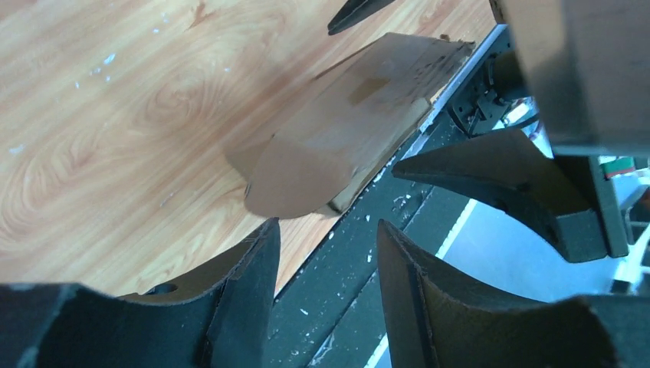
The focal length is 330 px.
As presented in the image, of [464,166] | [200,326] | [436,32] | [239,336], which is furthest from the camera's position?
[436,32]

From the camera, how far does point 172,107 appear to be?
0.242 meters

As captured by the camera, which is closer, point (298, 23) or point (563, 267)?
point (298, 23)

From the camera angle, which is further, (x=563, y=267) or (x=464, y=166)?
(x=563, y=267)

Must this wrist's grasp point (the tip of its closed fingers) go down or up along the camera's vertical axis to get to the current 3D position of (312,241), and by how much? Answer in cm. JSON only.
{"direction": "down", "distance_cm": 3.2}

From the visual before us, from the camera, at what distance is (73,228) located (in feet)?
0.692

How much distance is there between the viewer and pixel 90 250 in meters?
0.215

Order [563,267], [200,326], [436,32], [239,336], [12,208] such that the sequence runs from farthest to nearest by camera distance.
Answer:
[563,267]
[436,32]
[12,208]
[239,336]
[200,326]

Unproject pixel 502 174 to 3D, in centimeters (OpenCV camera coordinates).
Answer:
(7.7, -0.6, 14.8)

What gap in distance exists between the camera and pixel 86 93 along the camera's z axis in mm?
216

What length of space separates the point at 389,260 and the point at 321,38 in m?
0.254

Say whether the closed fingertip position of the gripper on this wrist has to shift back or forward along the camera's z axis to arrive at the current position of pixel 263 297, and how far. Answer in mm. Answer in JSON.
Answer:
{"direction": "back", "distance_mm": 40}

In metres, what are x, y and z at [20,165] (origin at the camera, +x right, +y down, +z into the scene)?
(-0.188, -0.013, 0.199)

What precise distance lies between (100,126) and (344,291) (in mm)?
236

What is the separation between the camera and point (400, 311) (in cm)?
9.9

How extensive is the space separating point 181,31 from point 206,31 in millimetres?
19

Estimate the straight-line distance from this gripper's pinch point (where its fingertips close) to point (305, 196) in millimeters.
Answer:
17

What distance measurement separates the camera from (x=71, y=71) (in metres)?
0.212

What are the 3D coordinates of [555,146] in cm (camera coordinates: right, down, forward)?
(4.3, -0.8, 6.2)

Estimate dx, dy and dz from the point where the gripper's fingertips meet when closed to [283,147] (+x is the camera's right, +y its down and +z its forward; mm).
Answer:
(-22, -37, 18)

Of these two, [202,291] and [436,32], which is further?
[436,32]

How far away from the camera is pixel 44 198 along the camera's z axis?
0.669ft

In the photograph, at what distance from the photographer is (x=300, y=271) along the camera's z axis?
0.953ft

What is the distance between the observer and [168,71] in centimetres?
24.1

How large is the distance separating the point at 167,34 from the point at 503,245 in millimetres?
441

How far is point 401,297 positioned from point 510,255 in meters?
0.411

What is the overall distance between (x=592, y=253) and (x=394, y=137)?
0.087 m
